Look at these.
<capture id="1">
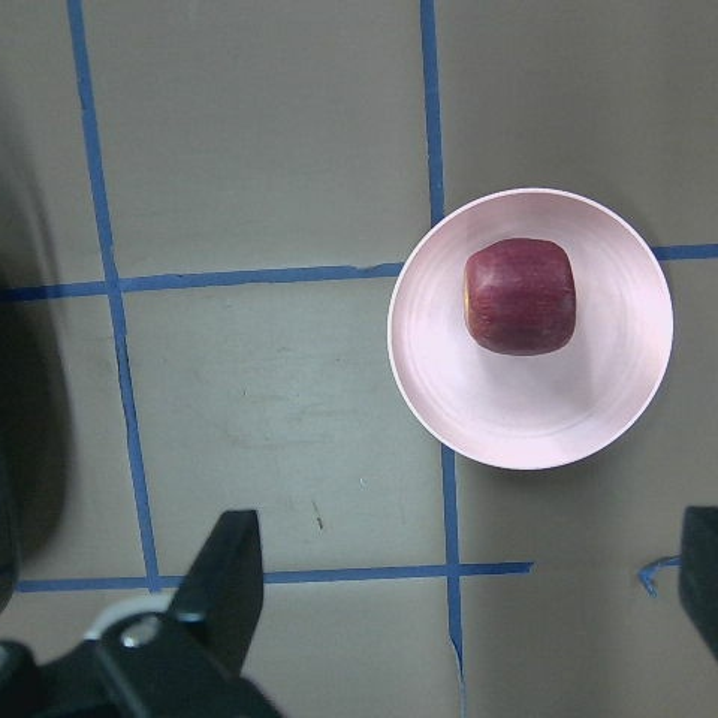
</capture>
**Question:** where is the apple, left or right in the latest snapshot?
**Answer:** right

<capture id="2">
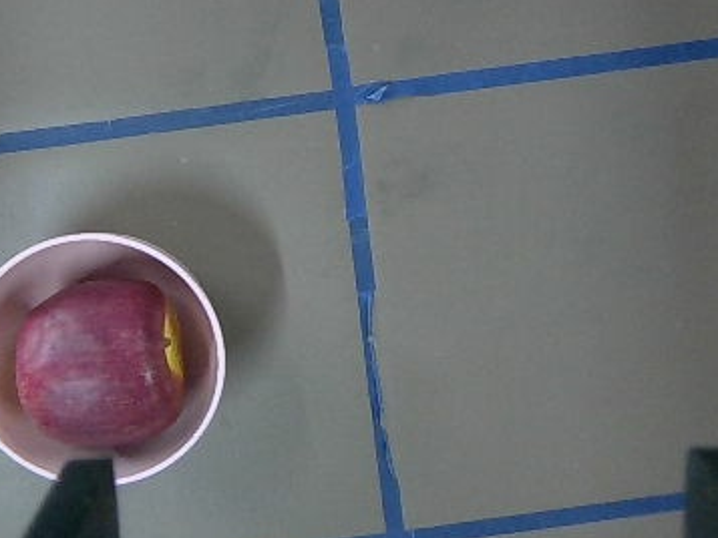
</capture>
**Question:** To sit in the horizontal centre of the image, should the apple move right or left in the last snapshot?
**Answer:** right

